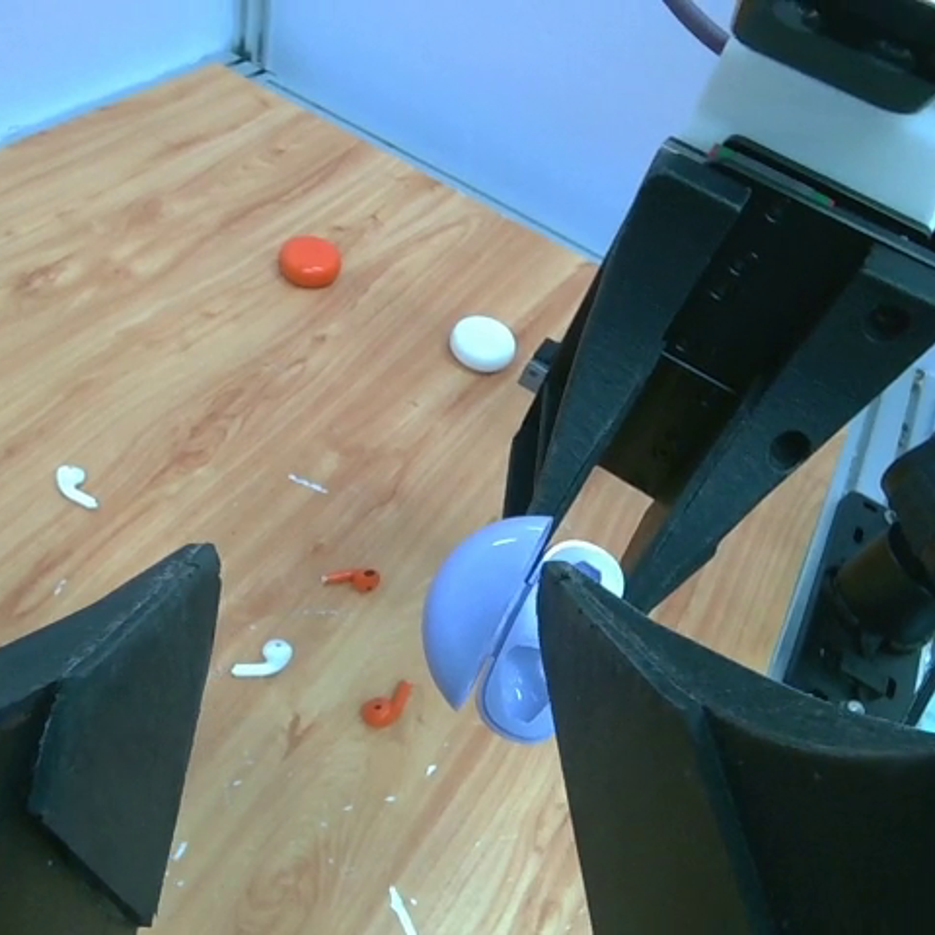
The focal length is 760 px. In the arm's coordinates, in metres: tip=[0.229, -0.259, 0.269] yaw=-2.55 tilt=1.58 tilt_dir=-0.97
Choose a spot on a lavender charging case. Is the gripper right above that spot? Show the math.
Lavender charging case: pixel (478, 628)
Spot straight below the gripper: (286, 878)
Offset right in the picture ~ 0.025 m
Offset up in the picture ~ -0.002 m
Picture right, in the arm's axes = (cos(yaw), sin(yaw)) = (cos(-2.55), sin(-2.55)) = (-0.830, -0.558)
Picture up, in the arm's axes = (-sin(yaw), cos(yaw)) = (0.558, -0.830)
Move = offset right * picture right + offset up * picture up = 0.025 * (-0.830, -0.558) + (-0.002) * (0.558, -0.830) = (-0.022, -0.012) m
Target = tip + move = (0.229, -0.259) + (-0.022, -0.012) = (0.207, -0.271) m
Distance to move = sqrt((-0.022)**2 + (-0.012)**2) = 0.025 m
Lined up (within 0.02 m)? 0.025 >= 0.02, so no
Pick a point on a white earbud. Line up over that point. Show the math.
White earbud: pixel (279, 651)
Spot straight below the gripper: (286, 878)
Offset right in the picture ~ -0.015 m
Offset up in the picture ~ 0.107 m
Picture right, in the arm's axes = (cos(yaw), sin(yaw)) = (cos(-2.55), sin(-2.55)) = (-0.830, -0.558)
Picture up, in the arm's axes = (-sin(yaw), cos(yaw)) = (0.558, -0.830)
Move = offset right * picture right + offset up * picture up = -0.015 * (-0.830, -0.558) + 0.107 * (0.558, -0.830) = (0.072, -0.080) m
Target = tip + move = (0.229, -0.259) + (0.072, -0.080) = (0.301, -0.339) m
Distance to move = sqrt(0.072**2 + (-0.080)**2) = 0.108 m
Lined up to begin with (within 0.02 m)? 0.108 >= 0.02, so no
